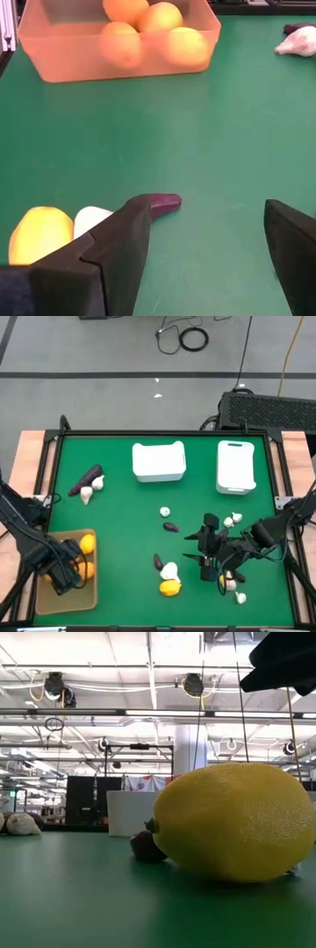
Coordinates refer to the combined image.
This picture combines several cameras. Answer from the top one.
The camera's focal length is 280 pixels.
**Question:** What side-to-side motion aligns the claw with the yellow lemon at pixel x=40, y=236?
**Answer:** Best guess: 11.5cm to the left.

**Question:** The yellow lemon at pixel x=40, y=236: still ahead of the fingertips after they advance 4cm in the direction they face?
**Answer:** yes

